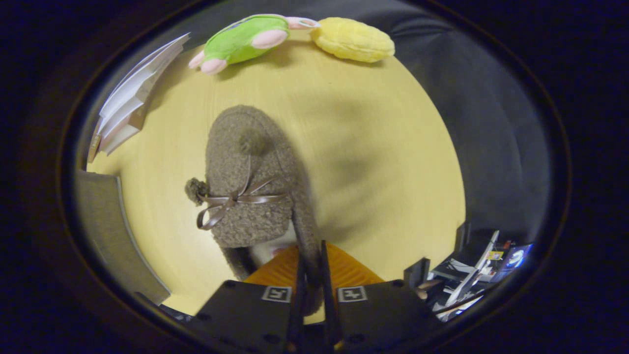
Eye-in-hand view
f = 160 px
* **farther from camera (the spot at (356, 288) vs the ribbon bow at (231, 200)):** The ribbon bow at (231, 200)
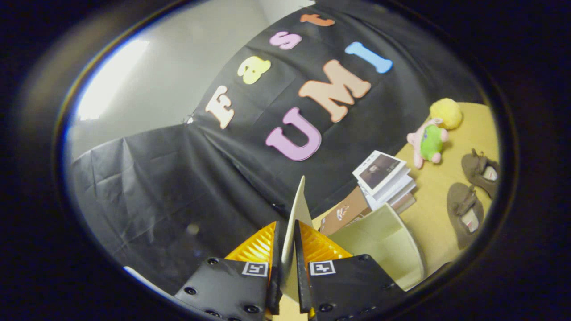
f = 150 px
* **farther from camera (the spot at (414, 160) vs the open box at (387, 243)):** The spot at (414, 160)
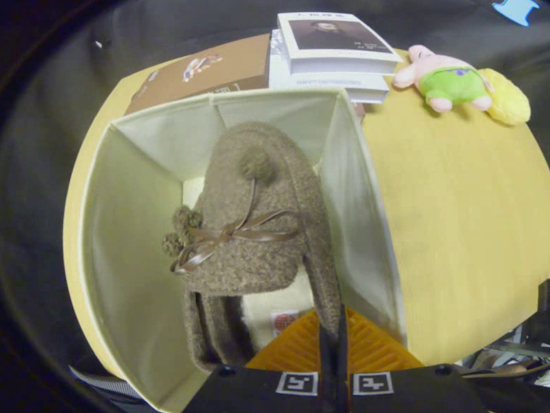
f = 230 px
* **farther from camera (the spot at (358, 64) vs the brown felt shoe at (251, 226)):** The spot at (358, 64)
